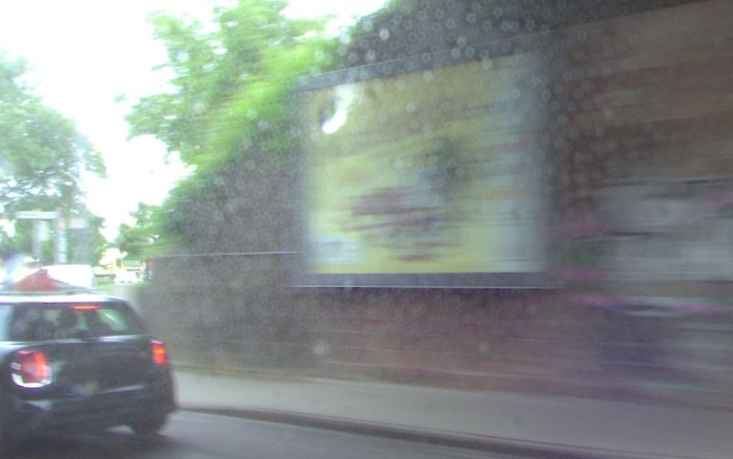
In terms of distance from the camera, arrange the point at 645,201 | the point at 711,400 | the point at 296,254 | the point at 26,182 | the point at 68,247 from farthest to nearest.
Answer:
1. the point at 68,247
2. the point at 26,182
3. the point at 296,254
4. the point at 645,201
5. the point at 711,400

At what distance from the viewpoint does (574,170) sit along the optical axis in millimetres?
8430

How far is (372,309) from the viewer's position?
10109 millimetres

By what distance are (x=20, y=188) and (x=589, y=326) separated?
42588mm

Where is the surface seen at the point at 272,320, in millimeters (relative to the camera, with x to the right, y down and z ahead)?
(-1377, 1307, 11309)

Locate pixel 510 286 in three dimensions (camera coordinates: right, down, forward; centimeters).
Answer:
(168, 64, 851)

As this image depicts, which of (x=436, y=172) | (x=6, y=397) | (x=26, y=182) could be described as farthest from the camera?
(x=26, y=182)

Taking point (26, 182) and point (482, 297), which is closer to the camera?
point (482, 297)

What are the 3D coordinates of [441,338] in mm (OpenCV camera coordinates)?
(971, 1351, 9410)

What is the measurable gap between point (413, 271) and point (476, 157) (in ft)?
5.35

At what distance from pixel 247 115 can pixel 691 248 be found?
6825 millimetres

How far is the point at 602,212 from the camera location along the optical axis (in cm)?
819

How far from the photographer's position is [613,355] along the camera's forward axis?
7.95 m

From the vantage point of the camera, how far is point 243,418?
8.63 metres

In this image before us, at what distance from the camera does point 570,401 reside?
809cm

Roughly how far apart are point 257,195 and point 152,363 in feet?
16.5

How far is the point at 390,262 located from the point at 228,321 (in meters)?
3.42

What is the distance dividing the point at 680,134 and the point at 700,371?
2429 millimetres

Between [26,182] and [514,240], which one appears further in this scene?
[26,182]

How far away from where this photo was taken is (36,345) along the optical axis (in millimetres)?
6424

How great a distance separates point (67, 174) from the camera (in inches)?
1677

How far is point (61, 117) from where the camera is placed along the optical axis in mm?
41569

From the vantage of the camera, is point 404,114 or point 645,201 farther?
point 404,114
